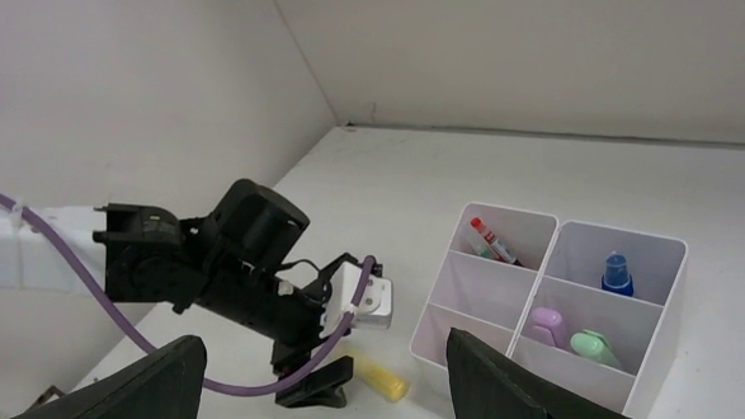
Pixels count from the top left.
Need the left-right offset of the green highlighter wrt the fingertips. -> 185 millimeters to the right.
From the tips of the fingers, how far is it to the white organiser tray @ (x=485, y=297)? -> About 383 millimeters.
